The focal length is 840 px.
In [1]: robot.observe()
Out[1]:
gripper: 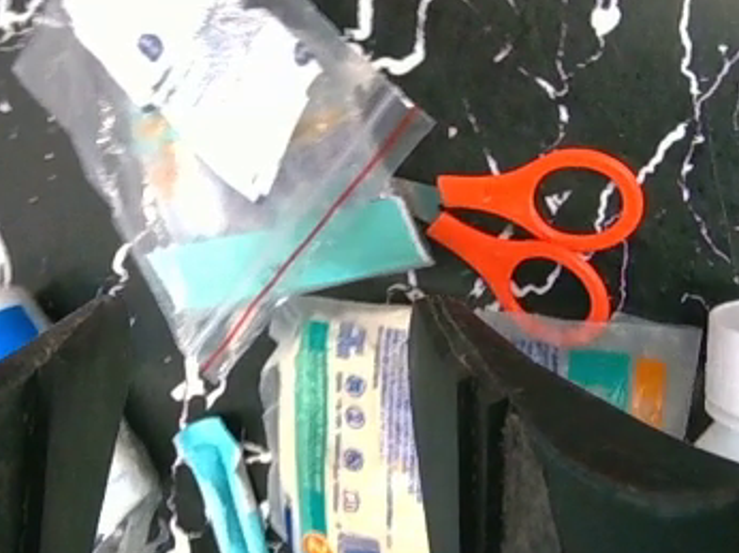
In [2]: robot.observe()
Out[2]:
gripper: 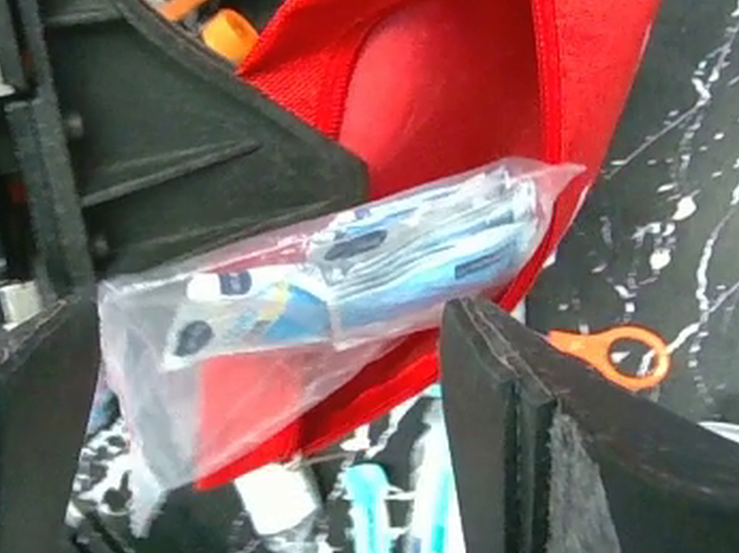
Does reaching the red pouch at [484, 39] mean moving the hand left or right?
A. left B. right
B. right
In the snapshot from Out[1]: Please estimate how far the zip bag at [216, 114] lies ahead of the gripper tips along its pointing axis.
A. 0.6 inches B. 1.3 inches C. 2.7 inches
C. 2.7 inches
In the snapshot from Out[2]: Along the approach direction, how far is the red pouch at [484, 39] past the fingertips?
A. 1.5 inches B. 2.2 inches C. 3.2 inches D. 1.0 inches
C. 3.2 inches
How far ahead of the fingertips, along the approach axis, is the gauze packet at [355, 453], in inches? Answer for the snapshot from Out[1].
0.3 inches.
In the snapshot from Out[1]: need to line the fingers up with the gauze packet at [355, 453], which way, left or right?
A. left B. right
B. right
